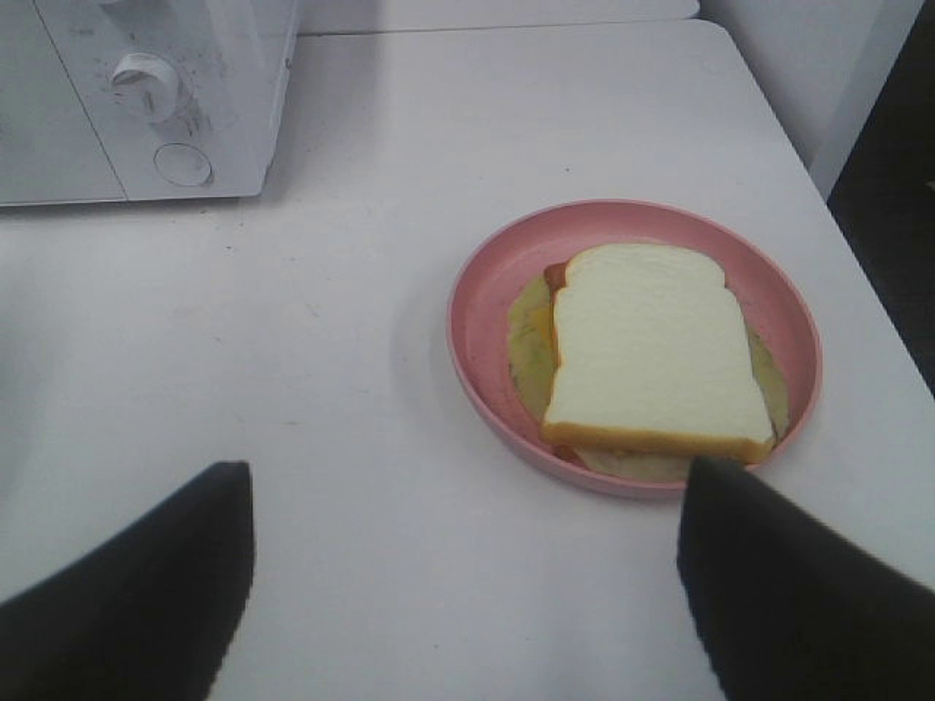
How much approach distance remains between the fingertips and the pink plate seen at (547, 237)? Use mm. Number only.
370
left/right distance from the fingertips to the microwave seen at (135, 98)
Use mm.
187 to the left
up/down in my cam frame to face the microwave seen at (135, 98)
up
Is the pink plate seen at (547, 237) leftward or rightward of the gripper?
right
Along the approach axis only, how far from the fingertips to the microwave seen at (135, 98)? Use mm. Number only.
352
